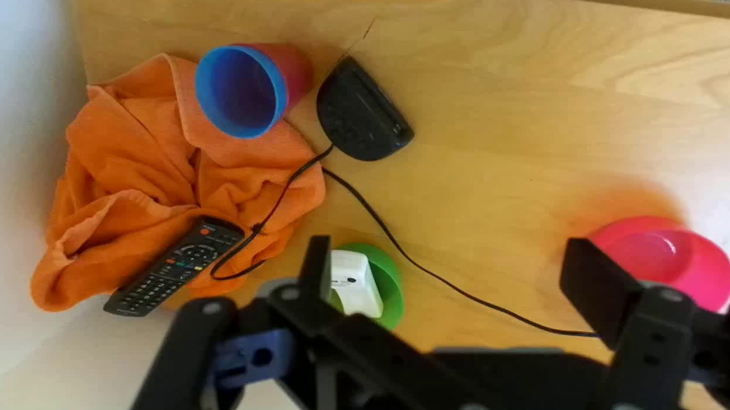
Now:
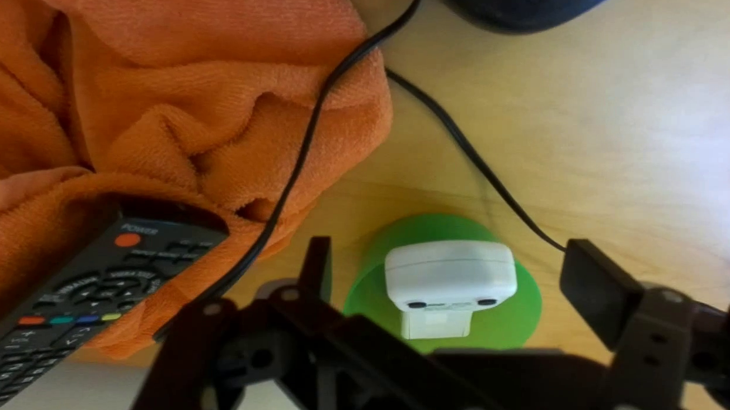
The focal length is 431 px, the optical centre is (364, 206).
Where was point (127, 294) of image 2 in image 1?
[204, 257]
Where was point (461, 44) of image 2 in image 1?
[357, 161]
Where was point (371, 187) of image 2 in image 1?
[326, 226]
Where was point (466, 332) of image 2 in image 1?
[377, 314]
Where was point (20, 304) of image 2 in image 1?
[167, 254]
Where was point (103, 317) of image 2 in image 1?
[195, 267]
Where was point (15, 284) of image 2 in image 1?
[167, 246]
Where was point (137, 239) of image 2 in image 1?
[207, 231]
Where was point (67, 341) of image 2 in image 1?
[181, 276]
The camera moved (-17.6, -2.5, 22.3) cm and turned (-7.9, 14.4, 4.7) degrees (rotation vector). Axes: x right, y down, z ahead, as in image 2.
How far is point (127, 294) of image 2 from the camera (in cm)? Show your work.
Same point in image 1: (204, 257)
Lens distortion: small
With the camera's turn undone = (204, 257) rotated by (7.9, -14.4, -4.7) degrees = (70, 219)
Shift in y = 219 − 294 = -75 px
Pixels from centre = 219 − 206 = 13 px
Depth = (focal length × move down − pixels from centre × move ahead) / shift = (431 × (-2.5) − 13 × 22.3) / (-75) = (-1077.5 − 289.9) / (-75) = -1367.4 / (-75) = 18.2 cm
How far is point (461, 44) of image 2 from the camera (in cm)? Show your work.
Same point in image 1: (357, 161)
Lens distortion: small
With the camera's turn undone = (357, 161) rotated by (7.9, -14.4, -4.7) degrees = (238, 102)
Shift in x = 238 − 461 = -223 px
Pixels from centre = 238 − 364 = -126 px
Depth = (focal length × move right − pixels from centre × move ahead) / shift = (431 × (-17.6) − (-126) × 22.3) / (-223) = (-7585.6 − (-2809.8)) / (-223) = -4775.8 / (-223) = 21.4 cm
